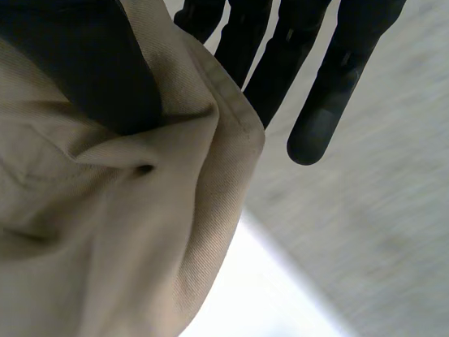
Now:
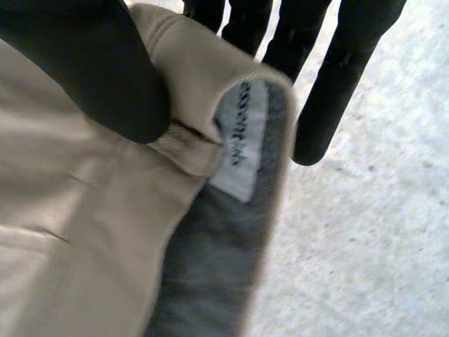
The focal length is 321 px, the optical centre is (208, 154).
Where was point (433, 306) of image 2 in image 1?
out of view
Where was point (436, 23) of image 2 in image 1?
out of view
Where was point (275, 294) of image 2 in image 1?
[411, 163]
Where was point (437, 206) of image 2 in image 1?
out of view
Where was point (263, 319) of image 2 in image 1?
[383, 186]
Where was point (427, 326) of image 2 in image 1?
out of view
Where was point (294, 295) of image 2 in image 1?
[436, 171]
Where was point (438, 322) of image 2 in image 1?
out of view
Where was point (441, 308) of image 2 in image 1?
out of view
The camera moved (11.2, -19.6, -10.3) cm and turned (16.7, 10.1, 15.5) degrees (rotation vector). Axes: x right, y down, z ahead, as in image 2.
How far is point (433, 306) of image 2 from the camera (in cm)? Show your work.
In image 1: out of view, so can't triangulate
Estimated depth ≈ 60.1 cm
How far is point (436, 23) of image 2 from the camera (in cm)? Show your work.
In image 1: out of view, so can't triangulate
Estimated depth ≈ 72.0 cm
